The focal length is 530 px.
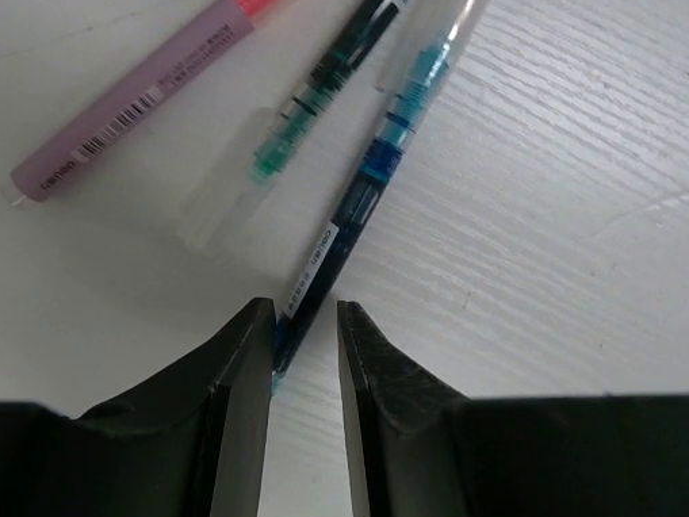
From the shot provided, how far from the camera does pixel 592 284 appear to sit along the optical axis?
161mm

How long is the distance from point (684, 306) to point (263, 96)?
140mm

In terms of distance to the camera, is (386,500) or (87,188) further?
(87,188)

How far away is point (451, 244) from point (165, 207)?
8.3 cm

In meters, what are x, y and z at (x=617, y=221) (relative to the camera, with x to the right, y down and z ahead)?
(0.080, -0.011, 0.156)

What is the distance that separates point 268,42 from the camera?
140mm

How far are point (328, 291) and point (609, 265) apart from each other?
8.4 centimetres

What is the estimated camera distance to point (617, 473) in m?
0.032

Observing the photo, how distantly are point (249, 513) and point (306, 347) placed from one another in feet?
0.194

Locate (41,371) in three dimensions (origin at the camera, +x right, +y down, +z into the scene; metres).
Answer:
(-0.095, 0.035, 0.161)

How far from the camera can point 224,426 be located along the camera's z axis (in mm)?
81

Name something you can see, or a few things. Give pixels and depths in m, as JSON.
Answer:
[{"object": "counter", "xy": [592, 218], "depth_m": 0.156}, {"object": "blue pen", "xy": [389, 152], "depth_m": 0.143}, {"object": "pinkish pen", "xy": [144, 90], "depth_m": 0.134}, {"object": "green pen", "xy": [321, 83], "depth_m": 0.140}]

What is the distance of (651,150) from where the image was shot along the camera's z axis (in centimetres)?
15.2

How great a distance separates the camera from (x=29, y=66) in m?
0.139

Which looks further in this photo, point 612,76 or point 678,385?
point 678,385

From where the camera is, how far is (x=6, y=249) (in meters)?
0.151

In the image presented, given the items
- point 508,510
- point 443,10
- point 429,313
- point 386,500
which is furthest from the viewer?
point 429,313

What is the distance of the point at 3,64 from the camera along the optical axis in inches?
5.47
